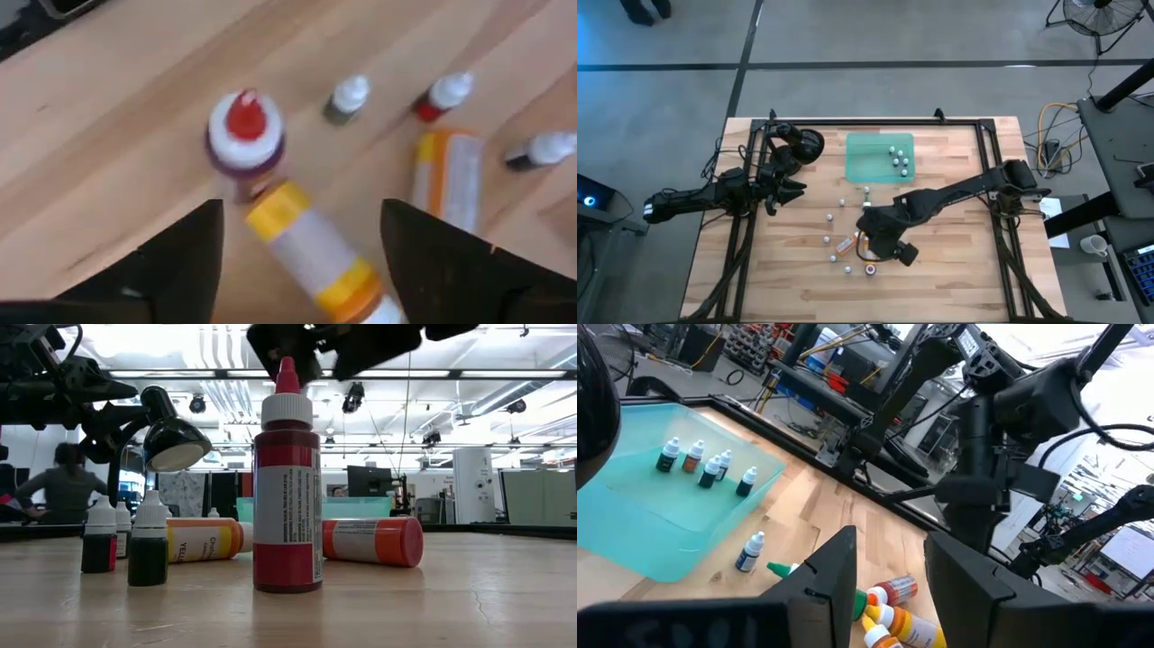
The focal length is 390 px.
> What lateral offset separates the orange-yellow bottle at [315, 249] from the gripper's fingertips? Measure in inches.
right: 0.3
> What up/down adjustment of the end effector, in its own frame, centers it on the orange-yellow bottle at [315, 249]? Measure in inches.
down: 2.3
